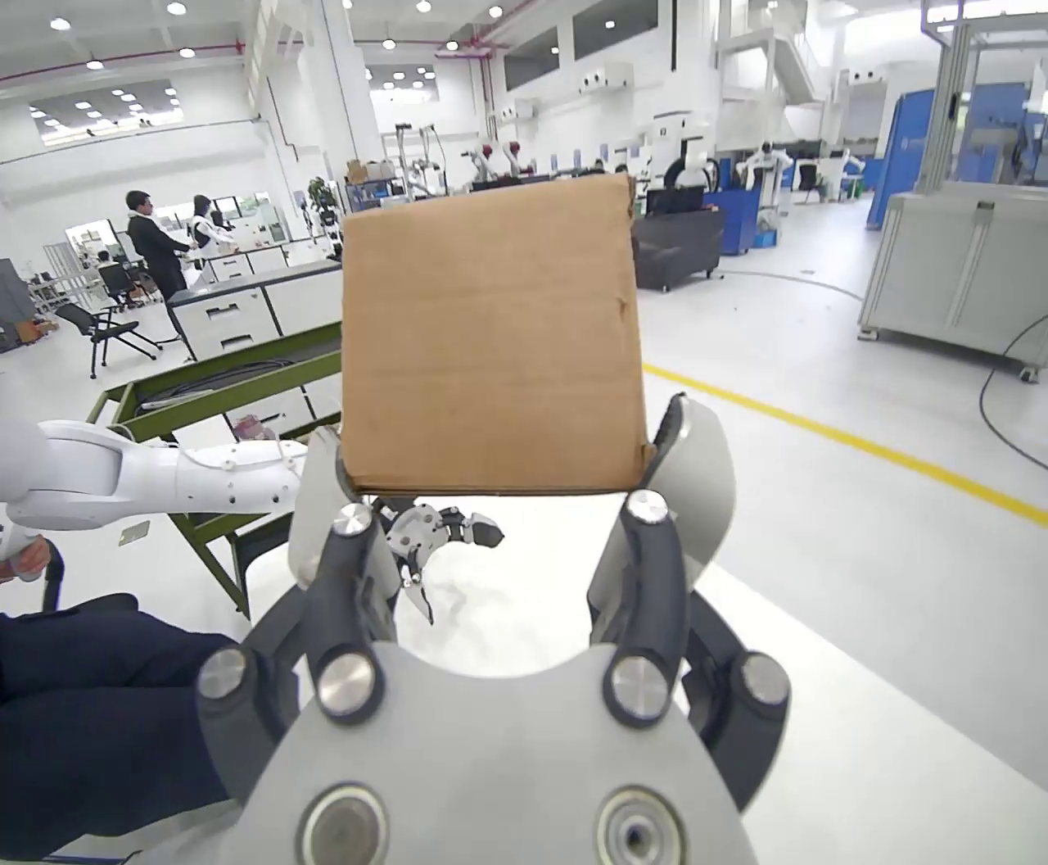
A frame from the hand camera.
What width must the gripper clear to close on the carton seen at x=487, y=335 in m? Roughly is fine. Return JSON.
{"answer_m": 0.08}

